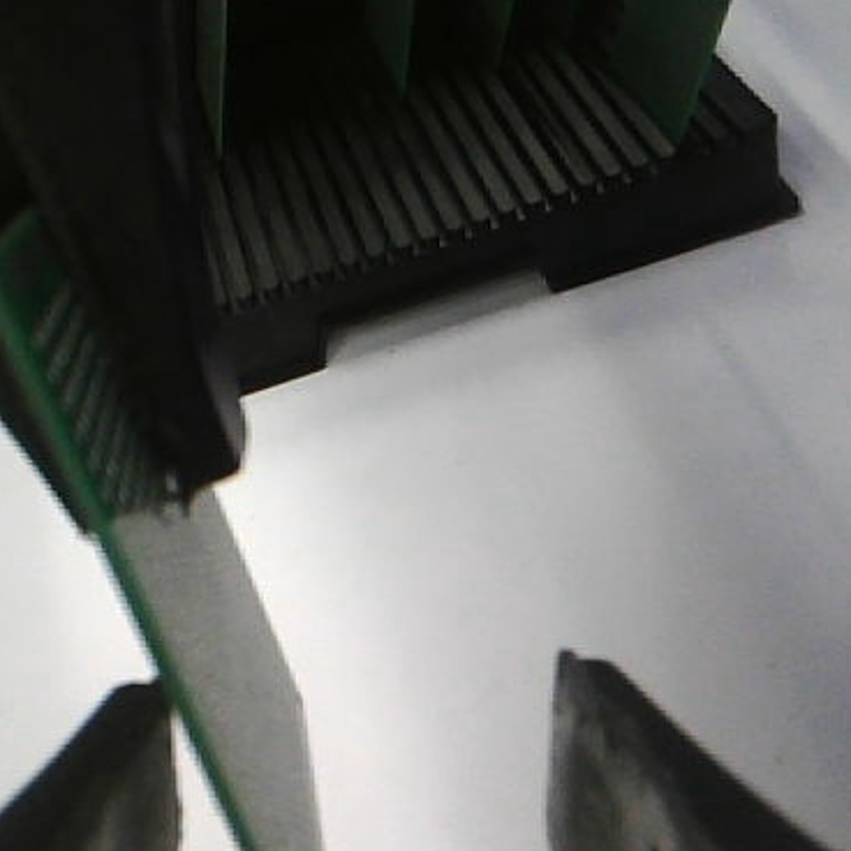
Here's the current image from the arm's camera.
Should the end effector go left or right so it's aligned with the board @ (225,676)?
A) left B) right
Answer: A) left
